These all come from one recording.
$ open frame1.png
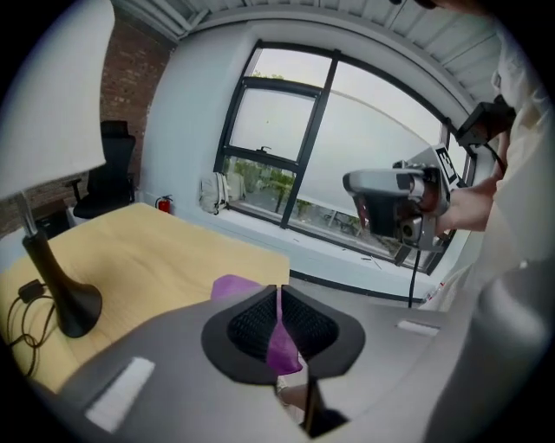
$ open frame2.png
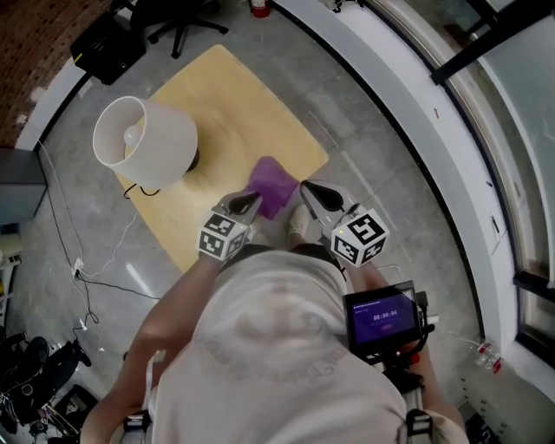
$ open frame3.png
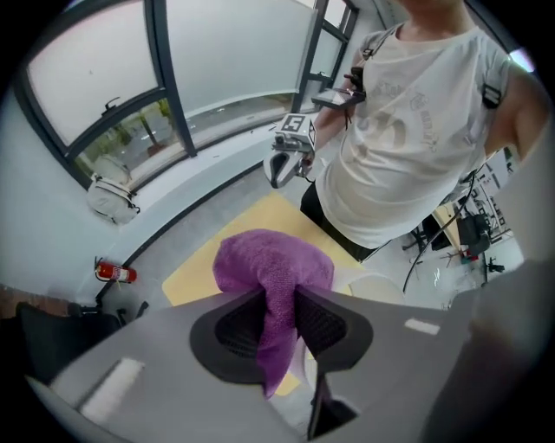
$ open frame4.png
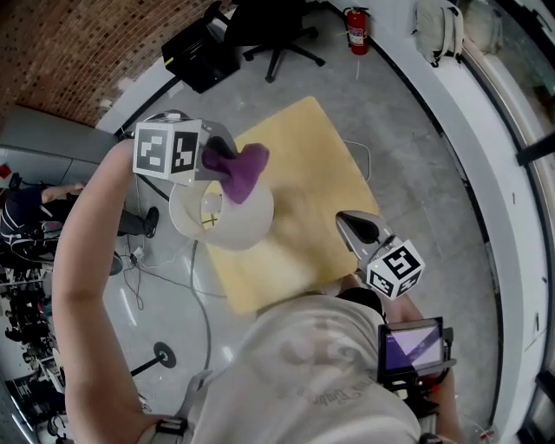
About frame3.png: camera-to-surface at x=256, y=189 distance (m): 1.52
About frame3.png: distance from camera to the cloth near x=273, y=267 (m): 0.10
